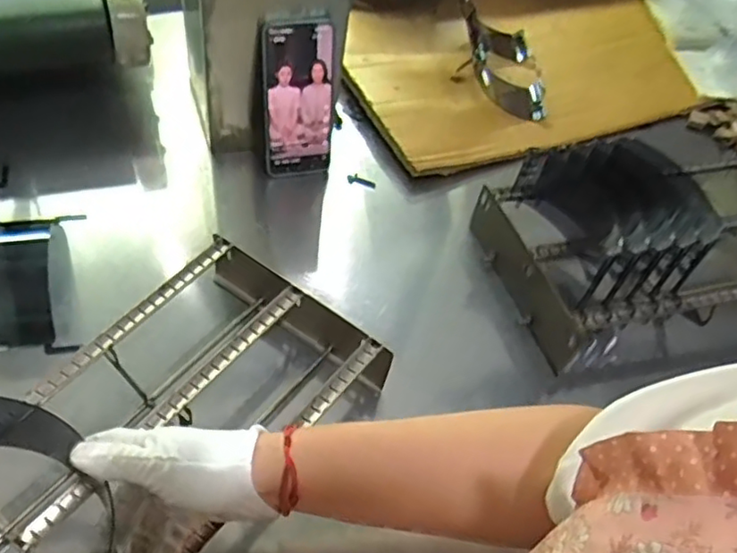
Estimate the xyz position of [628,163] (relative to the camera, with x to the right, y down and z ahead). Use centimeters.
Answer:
(24.2, -10.2, 65.2)

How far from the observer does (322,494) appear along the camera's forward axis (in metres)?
0.372

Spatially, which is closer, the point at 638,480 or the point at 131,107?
the point at 638,480

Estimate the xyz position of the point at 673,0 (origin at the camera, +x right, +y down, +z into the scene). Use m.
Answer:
(0.448, -0.405, 1.068)

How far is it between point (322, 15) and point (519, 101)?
1.066ft

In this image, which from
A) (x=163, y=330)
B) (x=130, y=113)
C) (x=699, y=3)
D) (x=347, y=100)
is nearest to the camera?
(x=163, y=330)

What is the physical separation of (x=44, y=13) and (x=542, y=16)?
704mm

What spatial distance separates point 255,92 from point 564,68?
500 millimetres

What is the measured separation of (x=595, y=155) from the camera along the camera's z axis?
0.653 m

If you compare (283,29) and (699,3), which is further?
(699,3)

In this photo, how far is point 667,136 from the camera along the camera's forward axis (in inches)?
36.30

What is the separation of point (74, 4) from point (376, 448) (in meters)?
0.606

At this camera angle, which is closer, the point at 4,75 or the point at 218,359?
the point at 218,359

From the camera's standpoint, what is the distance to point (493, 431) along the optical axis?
0.399 metres

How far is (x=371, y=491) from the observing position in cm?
37.5

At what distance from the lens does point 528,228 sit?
70.5 cm

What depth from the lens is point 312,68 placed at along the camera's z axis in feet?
2.277

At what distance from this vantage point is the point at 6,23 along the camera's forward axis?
2.223 feet

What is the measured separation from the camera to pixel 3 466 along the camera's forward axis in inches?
18.85

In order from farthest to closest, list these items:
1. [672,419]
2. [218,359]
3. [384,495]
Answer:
[218,359] → [384,495] → [672,419]

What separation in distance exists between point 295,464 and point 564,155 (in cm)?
42.9

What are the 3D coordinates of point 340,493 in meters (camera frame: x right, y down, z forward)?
(-0.017, 0.132, 0.374)

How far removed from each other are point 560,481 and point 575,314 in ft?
0.891
